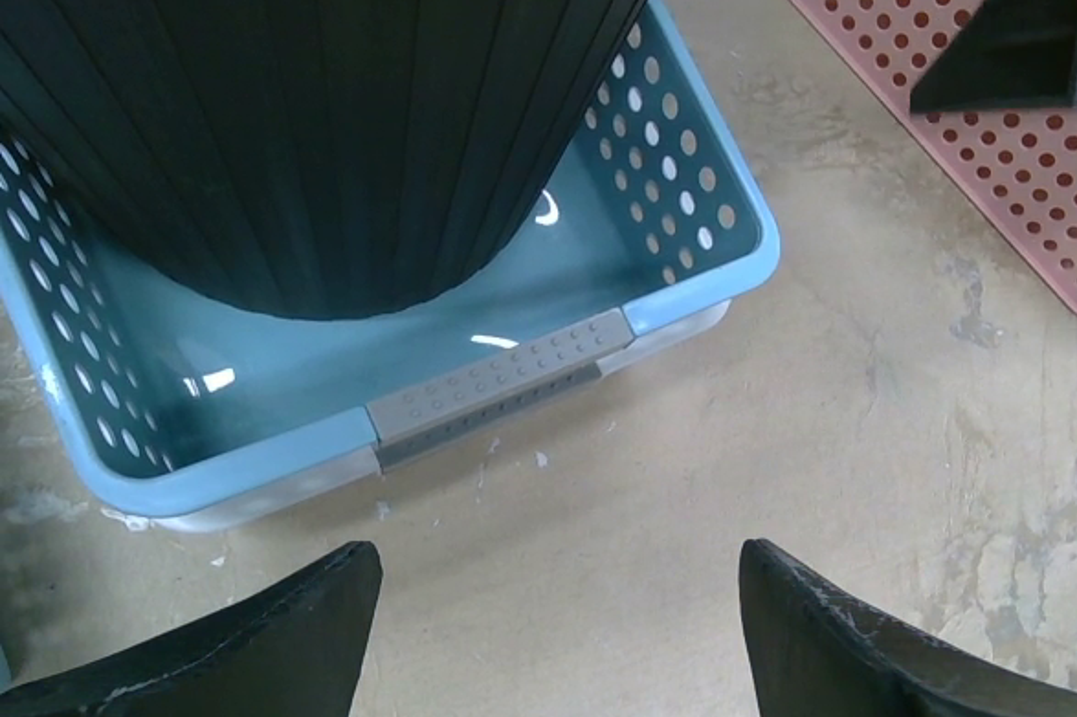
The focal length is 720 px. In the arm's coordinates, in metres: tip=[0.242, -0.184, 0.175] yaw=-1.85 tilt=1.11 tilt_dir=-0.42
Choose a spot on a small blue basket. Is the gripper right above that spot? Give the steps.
Small blue basket: pixel (206, 413)
Spot straight below the gripper: (465, 591)
Error right in the image ≈ -0.099 m
Error up in the image ≈ 0.059 m
Image right, in the arm's axes = (cos(yaw), sin(yaw)) = (cos(-1.85), sin(-1.85)) = (-0.276, -0.961)
Image up, in the arm's axes = (-sin(yaw), cos(yaw)) = (0.961, -0.276)
Move = error right * image right + error up * image up = -0.099 * (-0.276, -0.961) + 0.059 * (0.961, -0.276) = (0.084, 0.079) m
Goal = tip + move = (0.242, -0.184) + (0.084, 0.079) = (0.326, -0.105) m
Distance to move = sqrt(0.084^2 + 0.079^2) = 0.115 m
Lined up (within 0.02 m)? 0.115 >= 0.02, so no
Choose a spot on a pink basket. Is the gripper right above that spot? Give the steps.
Pink basket: pixel (1074, 184)
Spot straight below the gripper: (465, 591)
Error right in the image ≈ 0.313 m
Error up in the image ≈ 0.220 m
Image right, in the arm's axes = (cos(yaw), sin(yaw)) = (cos(-1.85), sin(-1.85)) = (-0.276, -0.961)
Image up, in the arm's axes = (-sin(yaw), cos(yaw)) = (0.961, -0.276)
Move = error right * image right + error up * image up = 0.313 * (-0.276, -0.961) + 0.220 * (0.961, -0.276) = (0.125, -0.362) m
Goal = tip + move = (0.242, -0.184) + (0.125, -0.362) = (0.367, -0.546) m
Distance to move = sqrt(0.125^2 + (-0.362)^2) = 0.383 m
Lined up (within 0.02 m)? 0.383 >= 0.02, so no
